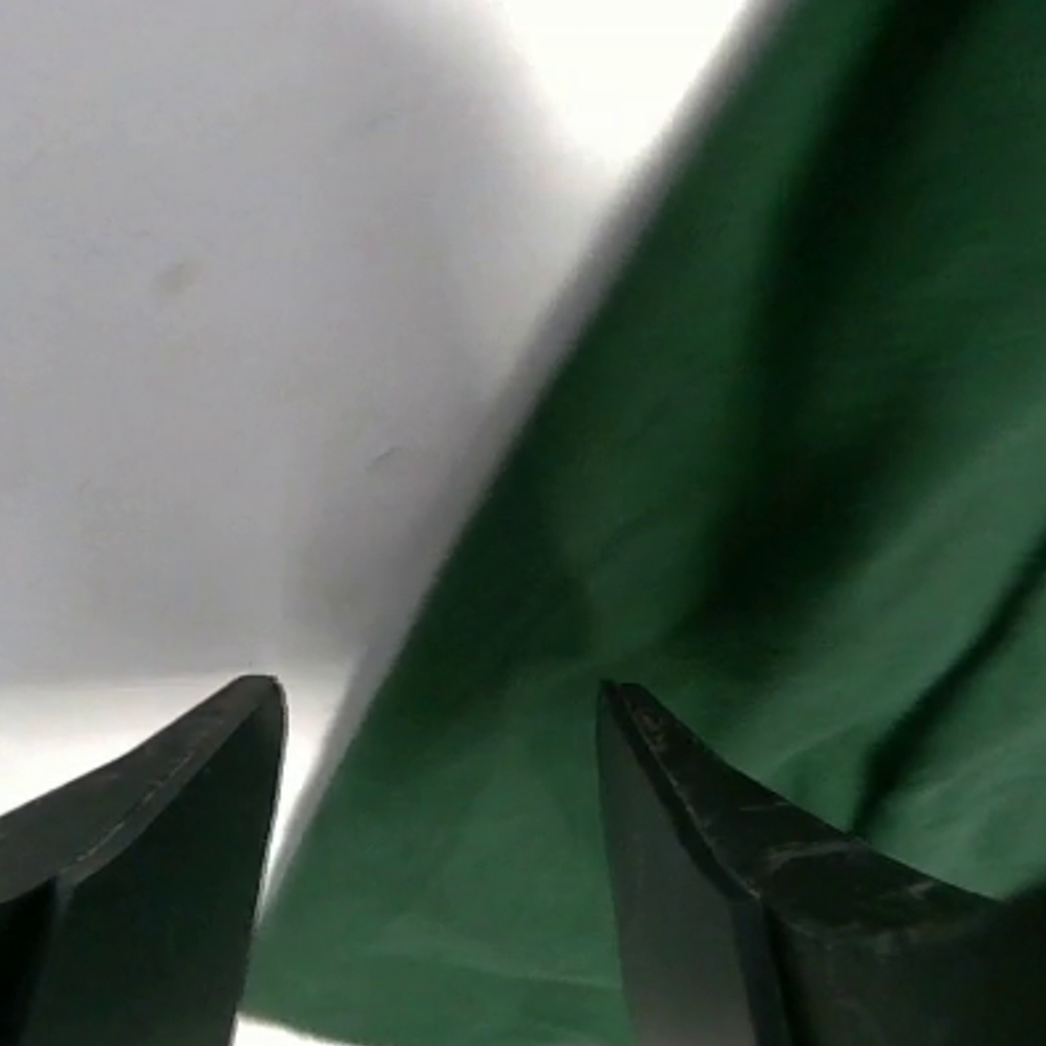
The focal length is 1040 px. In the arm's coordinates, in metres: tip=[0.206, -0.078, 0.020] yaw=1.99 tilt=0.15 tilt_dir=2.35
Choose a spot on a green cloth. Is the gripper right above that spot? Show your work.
Green cloth: at (925, 464)
Spot straight below the gripper: (428, 651)
Gap right in the image ≈ 0.060 m
Gap up in the image ≈ 0.039 m
Image right, in the arm's axes = (cos(yaw), sin(yaw)) = (cos(1.99), sin(1.99)) = (-0.407, 0.913)
Image up, in the arm's axes = (-sin(yaw), cos(yaw)) = (-0.913, -0.407)
Move = gap right × image right + gap up × image up = 0.060 × (-0.407, 0.913) + 0.039 × (-0.913, -0.407) = (-0.060, 0.039) m
New position = tip + move = (0.206, -0.078) + (-0.060, 0.039) = (0.146, -0.039) m
Length of the move = √((-0.060)² + 0.039²) = 0.072 m
Lined up (within 0.02 m)? 0.072 ≥ 0.02, so no
